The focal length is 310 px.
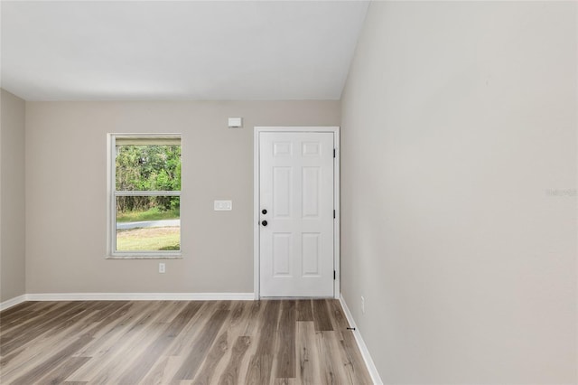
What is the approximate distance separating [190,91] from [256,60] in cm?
115

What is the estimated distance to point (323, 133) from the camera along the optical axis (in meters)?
3.86

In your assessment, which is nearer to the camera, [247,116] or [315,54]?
[315,54]

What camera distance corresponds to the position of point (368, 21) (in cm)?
212

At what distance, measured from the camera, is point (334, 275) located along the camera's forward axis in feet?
12.6

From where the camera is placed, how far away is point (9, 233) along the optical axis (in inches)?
144

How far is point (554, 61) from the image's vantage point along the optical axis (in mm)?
587

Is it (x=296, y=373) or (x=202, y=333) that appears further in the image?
(x=202, y=333)

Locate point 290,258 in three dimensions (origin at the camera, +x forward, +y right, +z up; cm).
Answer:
(386, 2, -82)

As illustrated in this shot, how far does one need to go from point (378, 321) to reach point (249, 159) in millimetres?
2518

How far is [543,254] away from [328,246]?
10.8 ft

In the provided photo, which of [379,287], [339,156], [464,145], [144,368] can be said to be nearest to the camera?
[464,145]

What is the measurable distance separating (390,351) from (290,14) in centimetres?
222

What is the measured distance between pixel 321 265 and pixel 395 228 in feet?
7.77

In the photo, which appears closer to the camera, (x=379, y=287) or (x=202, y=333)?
(x=379, y=287)

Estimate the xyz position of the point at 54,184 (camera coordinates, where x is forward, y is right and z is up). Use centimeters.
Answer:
(390, -295, 10)

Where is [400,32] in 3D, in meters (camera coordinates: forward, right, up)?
(1.49, 0.54, 0.77)

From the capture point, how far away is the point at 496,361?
0.77 meters

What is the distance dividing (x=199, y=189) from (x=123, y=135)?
1231 mm

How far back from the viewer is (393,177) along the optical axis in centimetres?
164

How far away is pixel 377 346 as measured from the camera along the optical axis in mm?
1979

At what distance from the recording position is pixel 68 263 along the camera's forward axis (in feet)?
12.8

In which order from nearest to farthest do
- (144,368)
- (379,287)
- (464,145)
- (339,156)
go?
1. (464,145)
2. (379,287)
3. (144,368)
4. (339,156)
